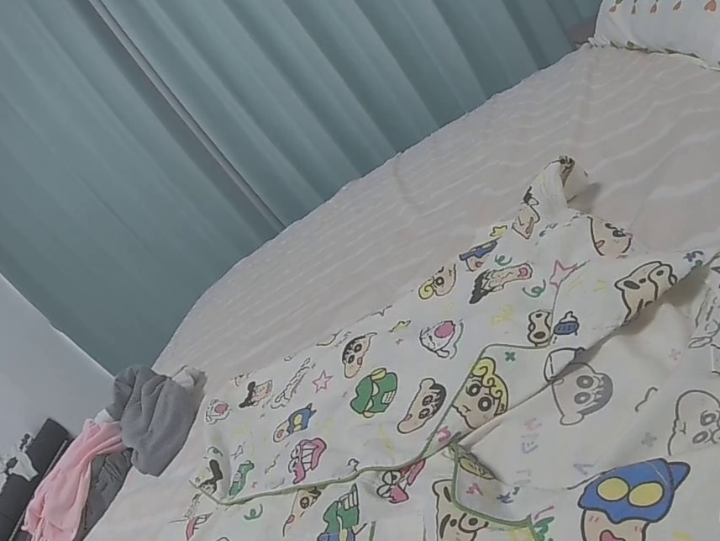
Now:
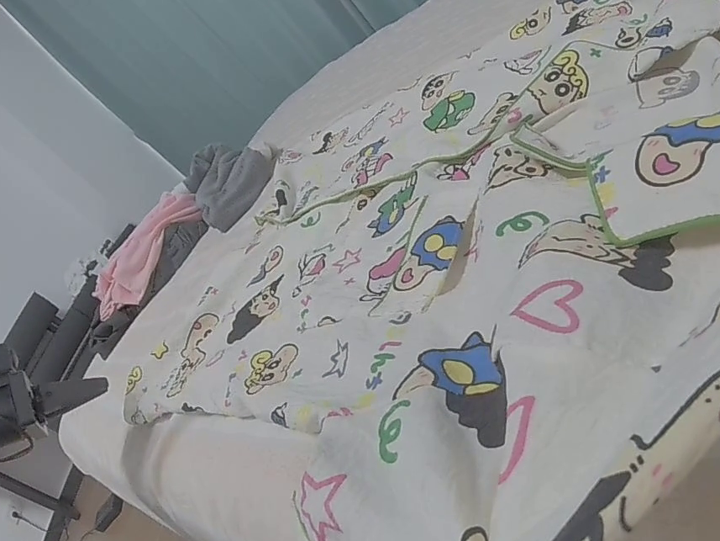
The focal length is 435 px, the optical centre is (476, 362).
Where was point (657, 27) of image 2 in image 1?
[563, 321]
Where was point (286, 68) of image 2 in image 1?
[198, 262]
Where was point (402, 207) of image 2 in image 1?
[350, 529]
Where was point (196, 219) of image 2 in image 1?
[122, 451]
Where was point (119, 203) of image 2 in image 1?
[37, 396]
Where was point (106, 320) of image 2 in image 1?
out of view
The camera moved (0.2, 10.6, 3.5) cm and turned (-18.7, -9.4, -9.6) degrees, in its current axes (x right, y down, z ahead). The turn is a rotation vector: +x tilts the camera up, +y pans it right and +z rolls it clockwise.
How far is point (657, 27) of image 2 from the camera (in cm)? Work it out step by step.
Match in image 1: (563, 321)
Lens distortion: too large to triangulate
Depth by eye ≈ 21.6 cm
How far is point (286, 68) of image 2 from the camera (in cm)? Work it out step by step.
Match in image 1: (198, 262)
Lens distortion: too large to triangulate
Depth by eye ≈ 161.8 cm
